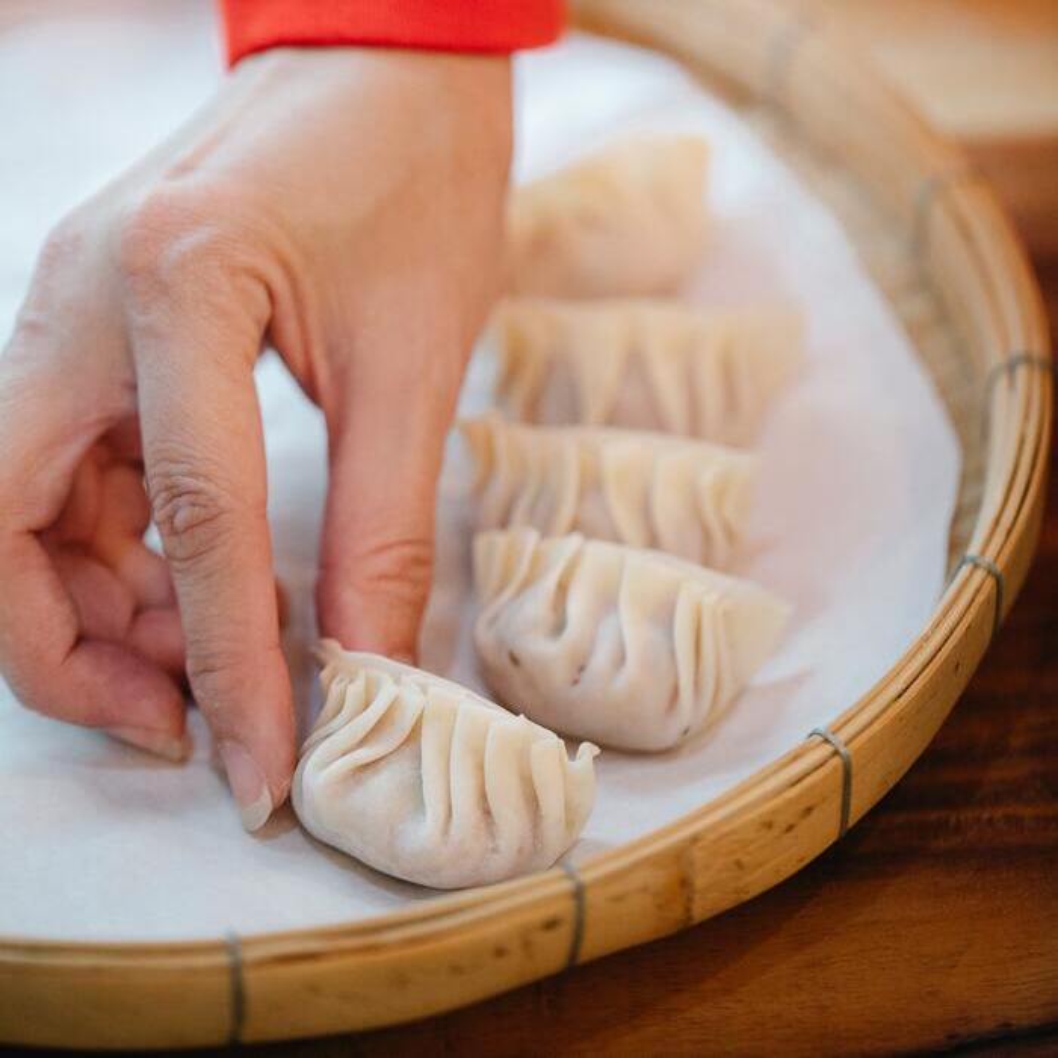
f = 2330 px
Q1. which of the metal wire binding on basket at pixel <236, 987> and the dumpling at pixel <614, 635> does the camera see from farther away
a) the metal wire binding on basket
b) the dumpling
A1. b

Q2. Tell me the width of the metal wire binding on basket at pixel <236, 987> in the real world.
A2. 2 mm.

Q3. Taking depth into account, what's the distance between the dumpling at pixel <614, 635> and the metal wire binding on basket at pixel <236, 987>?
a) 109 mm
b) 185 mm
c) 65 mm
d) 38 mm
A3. a

